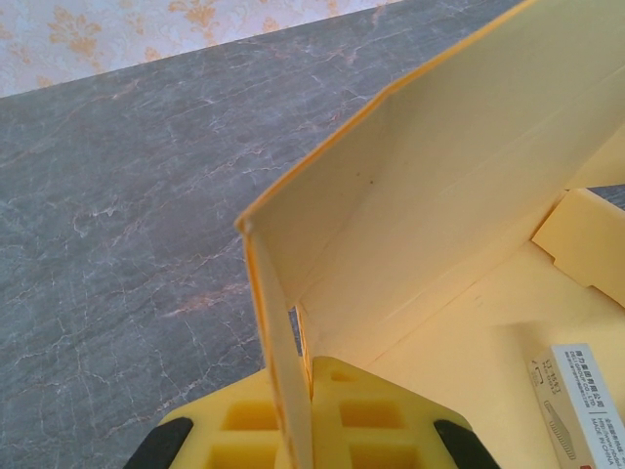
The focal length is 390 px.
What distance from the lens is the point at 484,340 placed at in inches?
7.37

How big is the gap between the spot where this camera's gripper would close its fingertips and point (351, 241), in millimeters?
35

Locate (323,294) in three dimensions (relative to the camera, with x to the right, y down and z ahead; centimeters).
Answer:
(0.4, 1.5, 9.6)

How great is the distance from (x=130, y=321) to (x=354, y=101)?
0.24 meters

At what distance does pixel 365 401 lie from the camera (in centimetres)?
7.2

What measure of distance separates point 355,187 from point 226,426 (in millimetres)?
48

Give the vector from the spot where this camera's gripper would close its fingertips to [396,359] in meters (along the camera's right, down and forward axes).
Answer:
(0.042, 0.026, 0.094)

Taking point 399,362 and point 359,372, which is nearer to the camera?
point 359,372

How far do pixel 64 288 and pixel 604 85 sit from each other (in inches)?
12.21

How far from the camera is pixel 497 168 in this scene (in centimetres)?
10.8

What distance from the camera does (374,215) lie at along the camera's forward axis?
8.4cm

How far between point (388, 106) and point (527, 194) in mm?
108

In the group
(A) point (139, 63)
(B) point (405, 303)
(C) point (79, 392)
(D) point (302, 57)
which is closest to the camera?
(B) point (405, 303)

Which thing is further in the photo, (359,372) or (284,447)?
(359,372)

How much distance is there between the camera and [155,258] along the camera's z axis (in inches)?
10.48

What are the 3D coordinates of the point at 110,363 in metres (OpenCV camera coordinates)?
(-0.117, 0.077, 0.227)

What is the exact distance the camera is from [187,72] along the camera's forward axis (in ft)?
1.31

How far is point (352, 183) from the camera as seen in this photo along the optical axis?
70mm

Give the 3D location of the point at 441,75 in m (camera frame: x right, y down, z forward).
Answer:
(0.023, -0.027, 0.064)

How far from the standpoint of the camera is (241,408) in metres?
0.07

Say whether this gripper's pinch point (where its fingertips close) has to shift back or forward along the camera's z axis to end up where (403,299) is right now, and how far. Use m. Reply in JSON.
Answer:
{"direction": "forward", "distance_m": 0.052}

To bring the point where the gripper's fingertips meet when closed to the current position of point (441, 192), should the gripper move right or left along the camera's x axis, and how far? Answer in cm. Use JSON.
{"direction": "right", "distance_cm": 3.3}

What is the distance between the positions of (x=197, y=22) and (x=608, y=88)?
419 millimetres

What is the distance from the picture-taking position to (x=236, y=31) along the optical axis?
43.0 cm

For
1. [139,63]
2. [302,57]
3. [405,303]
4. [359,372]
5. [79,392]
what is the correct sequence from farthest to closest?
1. [139,63]
2. [302,57]
3. [79,392]
4. [405,303]
5. [359,372]

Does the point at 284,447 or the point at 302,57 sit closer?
the point at 284,447

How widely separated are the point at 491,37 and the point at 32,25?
20.12 inches
